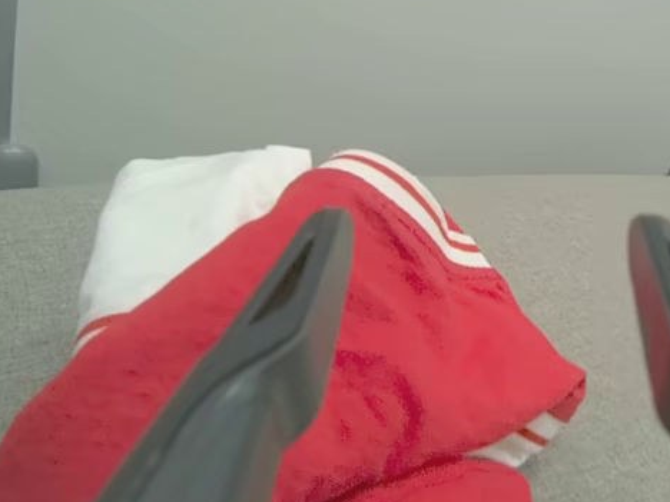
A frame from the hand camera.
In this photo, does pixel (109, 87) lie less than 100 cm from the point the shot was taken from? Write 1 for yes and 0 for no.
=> 1
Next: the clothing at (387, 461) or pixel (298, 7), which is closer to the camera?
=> the clothing at (387, 461)
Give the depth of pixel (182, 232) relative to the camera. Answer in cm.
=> 23.2 cm
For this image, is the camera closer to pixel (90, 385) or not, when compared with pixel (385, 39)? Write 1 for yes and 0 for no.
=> 1
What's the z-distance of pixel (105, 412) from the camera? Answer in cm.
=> 17.9 cm
